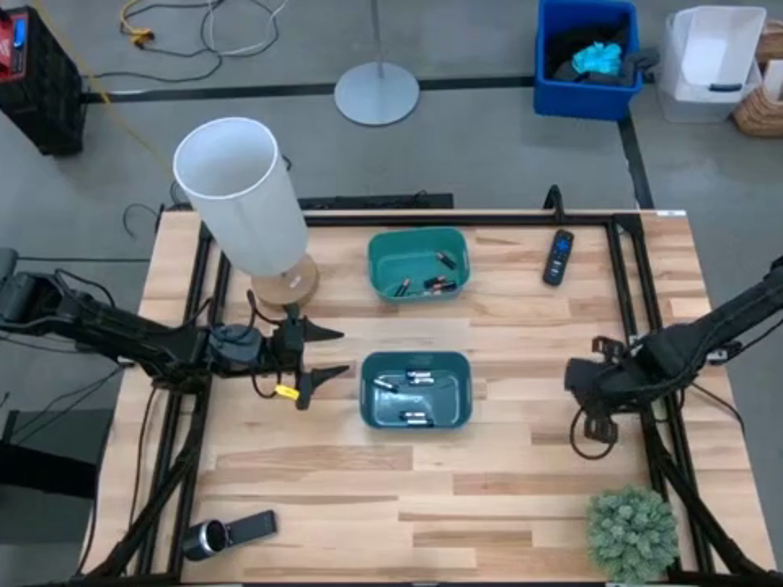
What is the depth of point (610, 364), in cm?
84.6
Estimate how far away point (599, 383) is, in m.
0.758
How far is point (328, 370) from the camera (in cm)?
88.8
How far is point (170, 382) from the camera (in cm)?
90.2
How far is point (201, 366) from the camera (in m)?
0.824
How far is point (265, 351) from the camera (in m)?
0.857
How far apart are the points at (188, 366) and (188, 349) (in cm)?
2.6
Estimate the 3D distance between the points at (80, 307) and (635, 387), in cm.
79.8
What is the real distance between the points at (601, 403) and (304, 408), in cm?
46.7
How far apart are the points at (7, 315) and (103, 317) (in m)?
0.116
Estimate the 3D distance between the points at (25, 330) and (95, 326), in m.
0.087
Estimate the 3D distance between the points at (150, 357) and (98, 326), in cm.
14.7
